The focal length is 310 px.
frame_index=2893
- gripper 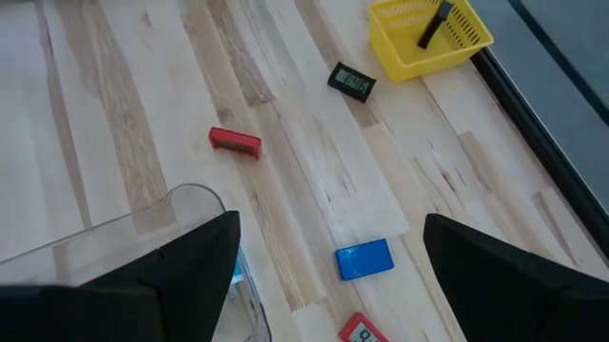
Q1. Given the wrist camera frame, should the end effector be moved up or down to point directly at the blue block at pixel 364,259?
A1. down

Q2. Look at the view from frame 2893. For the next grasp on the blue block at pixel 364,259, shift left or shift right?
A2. right

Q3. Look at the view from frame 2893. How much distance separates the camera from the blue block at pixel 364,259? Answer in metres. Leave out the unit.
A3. 0.357

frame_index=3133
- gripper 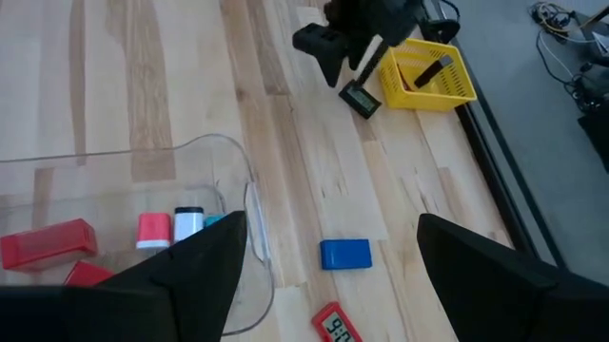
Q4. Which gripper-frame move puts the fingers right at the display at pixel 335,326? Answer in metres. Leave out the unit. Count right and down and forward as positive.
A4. [+0.025, +0.229, +0.168]

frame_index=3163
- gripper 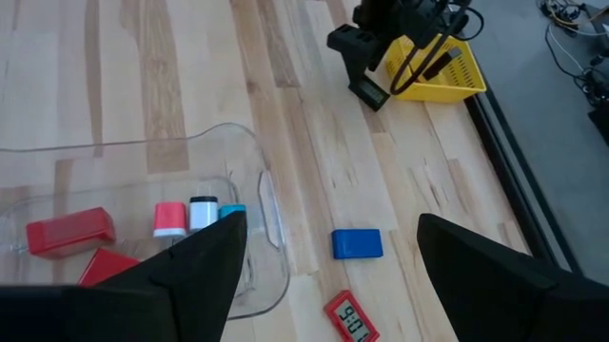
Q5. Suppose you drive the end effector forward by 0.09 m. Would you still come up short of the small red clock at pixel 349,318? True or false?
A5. true

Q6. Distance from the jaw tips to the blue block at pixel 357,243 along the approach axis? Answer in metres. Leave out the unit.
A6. 0.233

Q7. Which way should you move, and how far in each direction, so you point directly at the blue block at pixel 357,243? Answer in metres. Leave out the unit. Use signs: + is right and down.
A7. [+0.055, +0.162]

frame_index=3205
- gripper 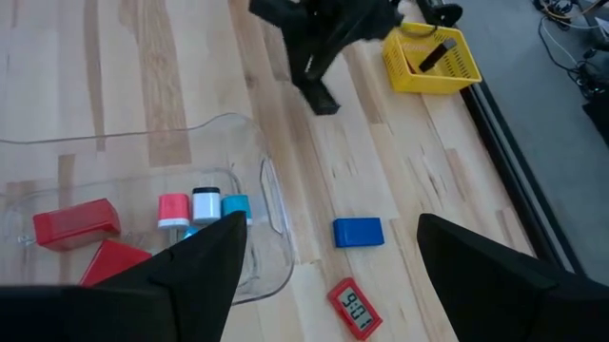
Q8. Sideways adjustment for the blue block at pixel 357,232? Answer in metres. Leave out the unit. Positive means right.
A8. +0.057

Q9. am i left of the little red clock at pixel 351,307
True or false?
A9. true

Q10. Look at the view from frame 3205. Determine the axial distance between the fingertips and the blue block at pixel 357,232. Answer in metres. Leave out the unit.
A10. 0.243

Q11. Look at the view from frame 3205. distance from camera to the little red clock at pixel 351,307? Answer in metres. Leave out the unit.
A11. 0.356

